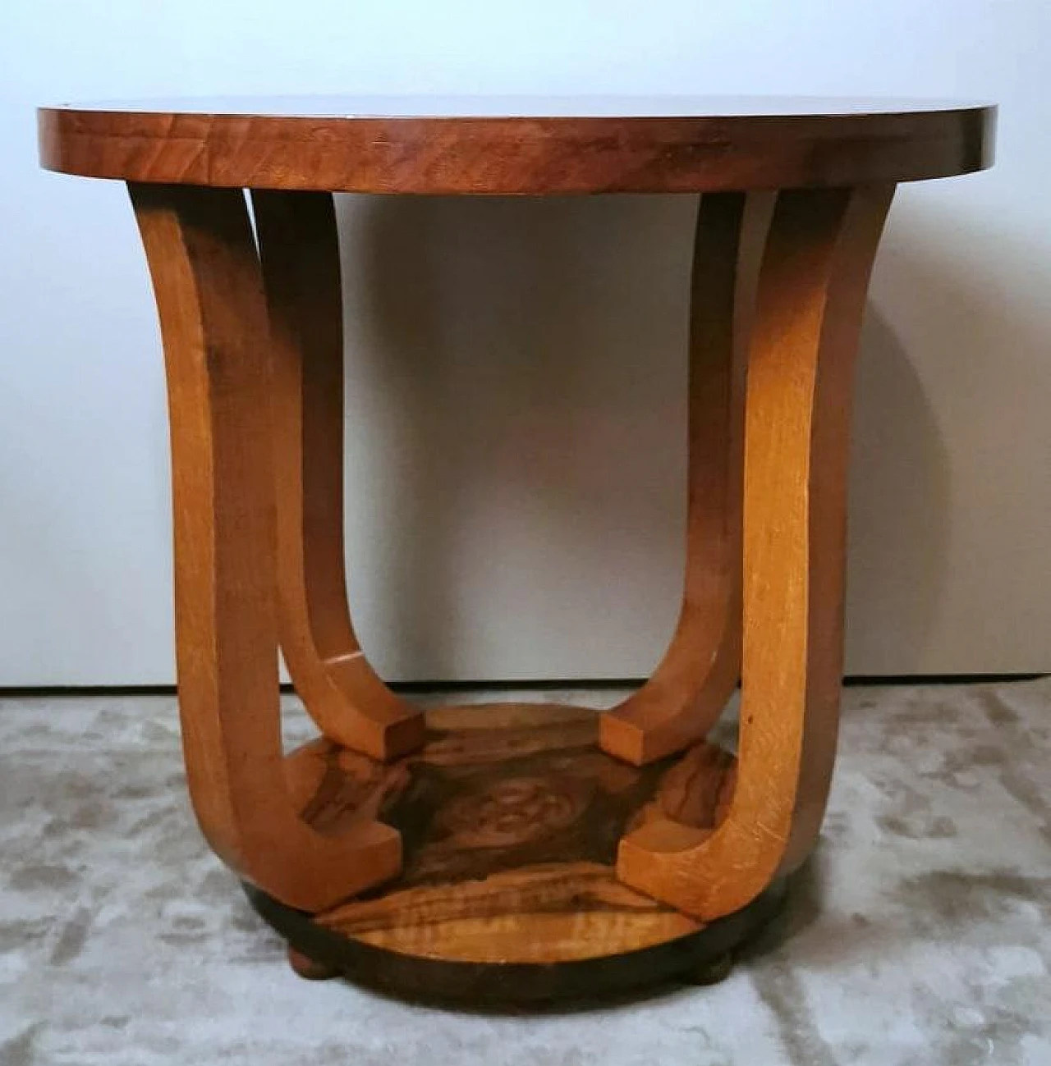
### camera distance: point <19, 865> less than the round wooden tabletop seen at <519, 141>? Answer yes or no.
no

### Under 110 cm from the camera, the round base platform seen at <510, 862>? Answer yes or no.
no

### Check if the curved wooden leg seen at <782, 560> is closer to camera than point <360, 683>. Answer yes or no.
yes

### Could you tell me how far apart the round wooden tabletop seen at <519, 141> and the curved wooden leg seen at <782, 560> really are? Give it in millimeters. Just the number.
350

